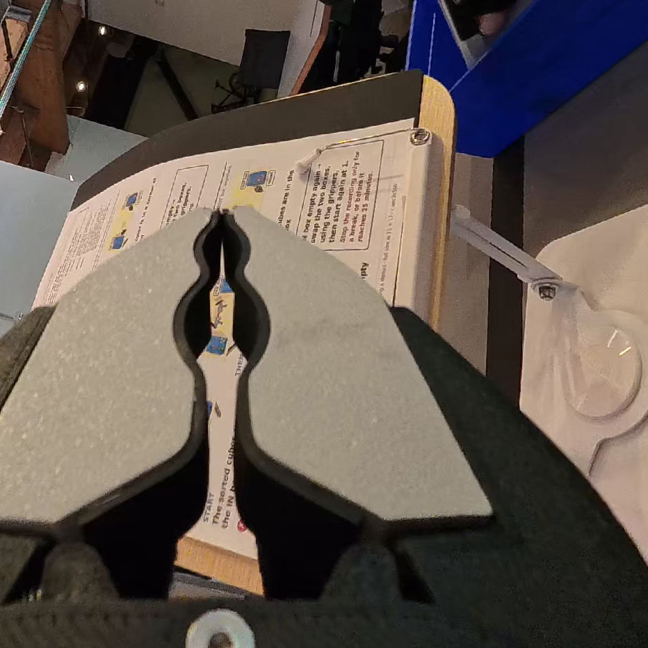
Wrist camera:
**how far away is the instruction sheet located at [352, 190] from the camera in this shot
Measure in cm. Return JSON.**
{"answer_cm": 38}

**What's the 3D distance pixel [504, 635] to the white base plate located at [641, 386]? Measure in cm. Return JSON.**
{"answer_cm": 37}

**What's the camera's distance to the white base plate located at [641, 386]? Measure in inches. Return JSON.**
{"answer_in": 15}

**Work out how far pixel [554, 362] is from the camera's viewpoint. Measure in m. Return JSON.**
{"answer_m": 0.46}

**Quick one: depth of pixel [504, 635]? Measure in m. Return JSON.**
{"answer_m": 0.06}

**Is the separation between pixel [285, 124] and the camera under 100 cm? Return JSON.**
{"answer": true}

